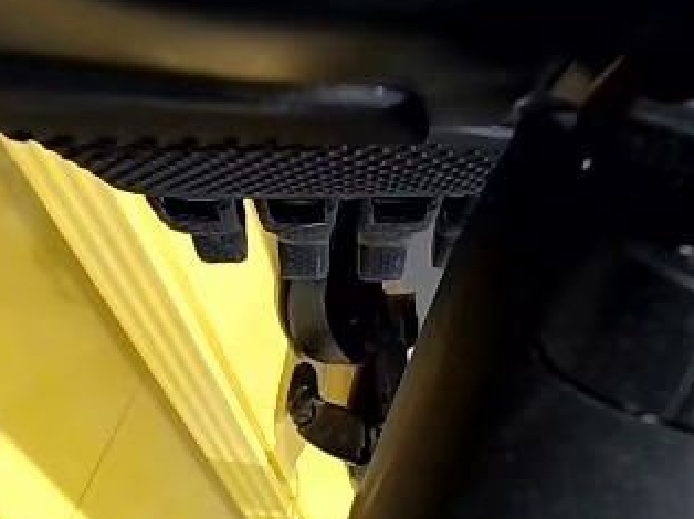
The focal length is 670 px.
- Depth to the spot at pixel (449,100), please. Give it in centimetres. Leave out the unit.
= 6.4
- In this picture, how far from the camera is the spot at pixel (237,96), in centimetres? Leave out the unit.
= 6.4
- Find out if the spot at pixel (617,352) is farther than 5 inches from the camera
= No
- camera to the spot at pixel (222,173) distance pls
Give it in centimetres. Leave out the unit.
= 8.2
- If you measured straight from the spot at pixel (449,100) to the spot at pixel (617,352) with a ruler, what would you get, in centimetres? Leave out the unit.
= 2.8
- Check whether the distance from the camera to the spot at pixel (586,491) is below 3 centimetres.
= No
